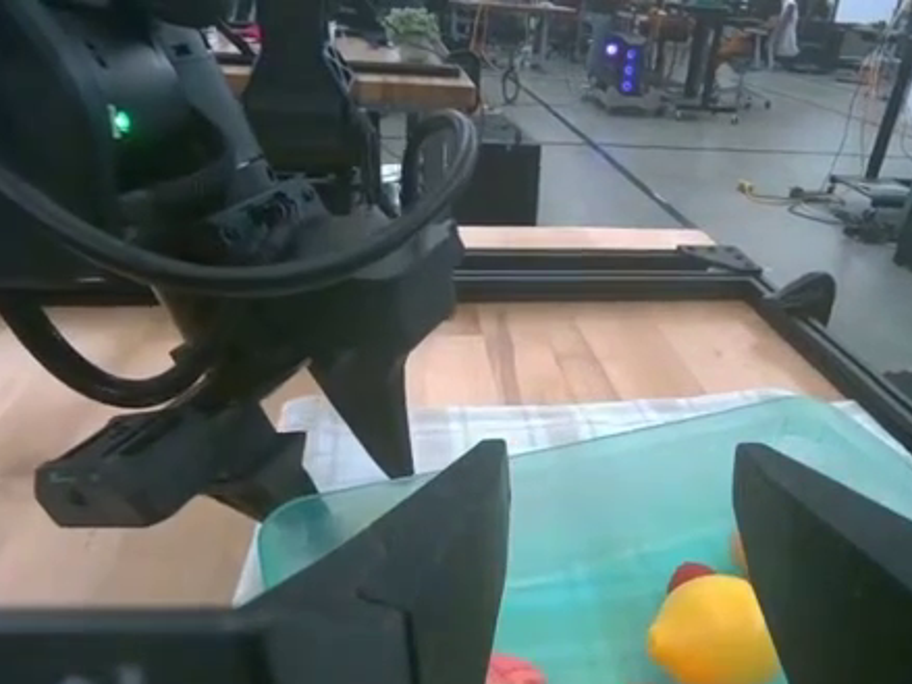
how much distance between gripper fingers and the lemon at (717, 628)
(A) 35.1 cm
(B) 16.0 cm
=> (B) 16.0 cm
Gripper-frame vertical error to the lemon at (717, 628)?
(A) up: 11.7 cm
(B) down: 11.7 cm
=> (B) down: 11.7 cm
